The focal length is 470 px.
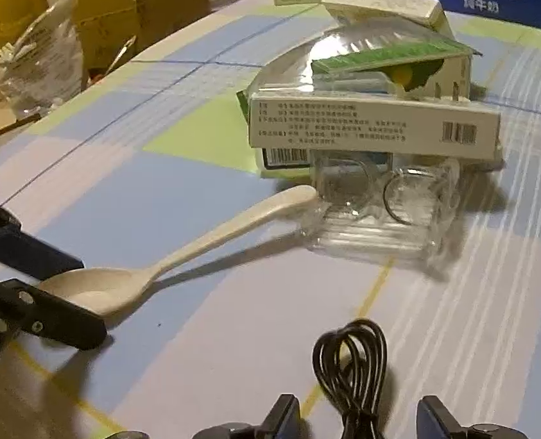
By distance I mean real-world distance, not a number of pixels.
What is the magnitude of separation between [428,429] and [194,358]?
11.2 centimetres

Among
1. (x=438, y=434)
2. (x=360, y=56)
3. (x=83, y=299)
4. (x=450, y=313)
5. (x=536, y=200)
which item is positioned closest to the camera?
(x=438, y=434)

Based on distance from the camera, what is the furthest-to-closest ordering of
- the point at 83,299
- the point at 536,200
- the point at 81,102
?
the point at 81,102 > the point at 536,200 > the point at 83,299

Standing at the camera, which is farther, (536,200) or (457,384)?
(536,200)

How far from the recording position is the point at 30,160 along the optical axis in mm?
390

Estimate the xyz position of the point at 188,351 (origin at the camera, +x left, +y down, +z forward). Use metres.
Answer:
(0.036, 0.056, 0.202)

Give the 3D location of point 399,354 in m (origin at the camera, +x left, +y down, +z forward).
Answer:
(-0.051, 0.054, 0.183)

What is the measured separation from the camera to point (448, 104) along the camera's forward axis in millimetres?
229

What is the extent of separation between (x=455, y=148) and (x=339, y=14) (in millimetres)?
281

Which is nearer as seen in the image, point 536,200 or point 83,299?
point 83,299

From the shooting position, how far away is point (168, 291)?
0.765ft

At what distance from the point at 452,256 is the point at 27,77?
1197 mm

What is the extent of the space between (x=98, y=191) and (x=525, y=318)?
0.277 meters

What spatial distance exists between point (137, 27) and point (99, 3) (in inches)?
5.64

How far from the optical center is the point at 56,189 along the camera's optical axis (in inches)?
13.33

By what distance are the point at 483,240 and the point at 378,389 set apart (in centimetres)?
11.7

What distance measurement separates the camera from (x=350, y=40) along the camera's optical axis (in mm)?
350

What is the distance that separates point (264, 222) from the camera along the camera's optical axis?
235 millimetres

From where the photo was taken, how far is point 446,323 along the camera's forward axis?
191 mm

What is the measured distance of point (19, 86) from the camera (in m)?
1.081

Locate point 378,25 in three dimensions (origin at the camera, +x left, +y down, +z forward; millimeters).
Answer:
(-82, -162, 368)

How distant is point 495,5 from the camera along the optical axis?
53.1cm

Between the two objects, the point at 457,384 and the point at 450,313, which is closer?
the point at 457,384
